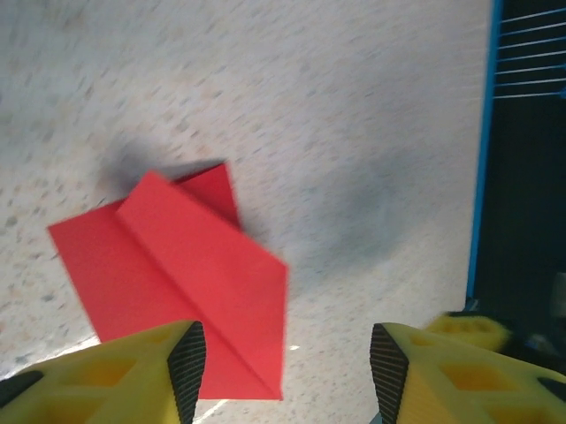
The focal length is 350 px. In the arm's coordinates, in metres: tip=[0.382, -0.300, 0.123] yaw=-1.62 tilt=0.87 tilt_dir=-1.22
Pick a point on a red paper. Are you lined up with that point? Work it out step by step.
Red paper: at (128, 296)
Going straight down, the gripper lands at: (128, 257)
Gap right in the picture: about -0.001 m
Gap up in the picture: about -0.020 m
Picture right, in the arm's axes = (cos(yaw), sin(yaw)) = (cos(-1.62), sin(-1.62)) = (-0.049, -0.999)
Picture up, in the arm's axes = (-sin(yaw), cos(yaw)) = (0.999, -0.049)
Move = gap right * picture right + gap up * picture up = -0.001 * (-0.049, -0.999) + (-0.020) * (0.999, -0.049) = (-0.020, 0.002) m
Target = tip + move = (0.382, -0.300) + (-0.020, 0.002) = (0.362, -0.298) m
Length of the move = sqrt((-0.020)^2 + 0.002^2) = 0.02010 m
Lined up (within 0.02 m)? 0.02010 >= 0.02, so no
